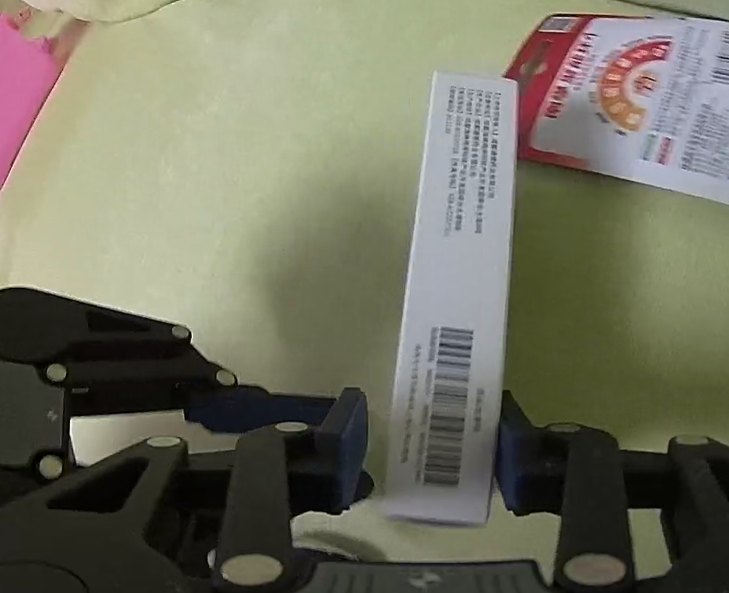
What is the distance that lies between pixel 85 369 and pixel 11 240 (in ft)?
1.718

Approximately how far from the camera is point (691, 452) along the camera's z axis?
0.278 feet

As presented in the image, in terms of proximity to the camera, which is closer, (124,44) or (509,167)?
(509,167)

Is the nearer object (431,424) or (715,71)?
(431,424)

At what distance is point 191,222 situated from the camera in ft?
1.179

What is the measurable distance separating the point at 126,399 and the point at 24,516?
0.124 meters

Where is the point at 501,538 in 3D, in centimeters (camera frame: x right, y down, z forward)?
(4.3, 8.0, 17.9)

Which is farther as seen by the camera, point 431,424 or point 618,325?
point 618,325

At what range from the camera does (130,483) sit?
0.286 feet

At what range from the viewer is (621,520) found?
0.067 meters

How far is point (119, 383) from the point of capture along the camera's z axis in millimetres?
176

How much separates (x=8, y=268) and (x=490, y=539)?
0.589m

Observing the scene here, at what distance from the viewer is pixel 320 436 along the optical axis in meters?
0.107

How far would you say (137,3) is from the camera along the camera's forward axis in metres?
0.529

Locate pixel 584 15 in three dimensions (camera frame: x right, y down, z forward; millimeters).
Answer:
(91, -118, 214)

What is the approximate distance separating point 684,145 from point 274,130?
231 mm

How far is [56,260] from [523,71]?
0.438m

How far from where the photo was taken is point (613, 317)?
0.585 feet

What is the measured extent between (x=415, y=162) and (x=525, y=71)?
6.2 centimetres

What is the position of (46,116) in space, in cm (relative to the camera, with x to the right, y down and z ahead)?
(-41.1, -21.9, 64.5)

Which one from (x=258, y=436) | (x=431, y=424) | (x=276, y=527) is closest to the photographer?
(x=276, y=527)

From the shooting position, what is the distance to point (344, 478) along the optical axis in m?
0.101

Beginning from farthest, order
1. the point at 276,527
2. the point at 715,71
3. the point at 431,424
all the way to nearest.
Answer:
1. the point at 715,71
2. the point at 431,424
3. the point at 276,527
